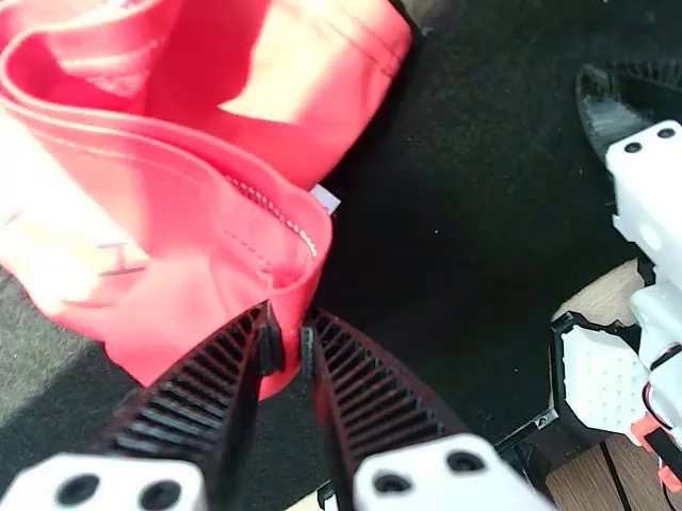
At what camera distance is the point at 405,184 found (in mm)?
227

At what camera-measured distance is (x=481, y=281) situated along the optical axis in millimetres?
245

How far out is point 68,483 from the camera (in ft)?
0.23

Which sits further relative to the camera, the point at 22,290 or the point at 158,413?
the point at 22,290

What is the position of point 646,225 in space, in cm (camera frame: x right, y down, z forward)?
(10.6, -0.8, 16.3)

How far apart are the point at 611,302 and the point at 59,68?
28.2cm

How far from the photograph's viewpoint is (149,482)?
70mm

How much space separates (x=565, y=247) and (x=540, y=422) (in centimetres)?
11.2

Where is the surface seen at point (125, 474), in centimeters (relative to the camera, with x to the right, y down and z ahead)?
(-3.0, 3.3, 7.1)

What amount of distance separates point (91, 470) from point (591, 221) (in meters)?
0.24

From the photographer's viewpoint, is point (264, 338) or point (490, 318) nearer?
point (264, 338)

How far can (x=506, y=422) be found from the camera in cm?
28.3

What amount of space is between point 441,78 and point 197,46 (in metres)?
0.10

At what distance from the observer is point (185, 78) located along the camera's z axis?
19.0cm

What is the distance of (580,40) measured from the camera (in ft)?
0.67

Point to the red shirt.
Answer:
(161, 203)

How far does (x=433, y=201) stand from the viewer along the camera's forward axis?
23.0 cm

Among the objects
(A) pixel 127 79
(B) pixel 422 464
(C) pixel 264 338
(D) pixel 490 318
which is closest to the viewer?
(B) pixel 422 464
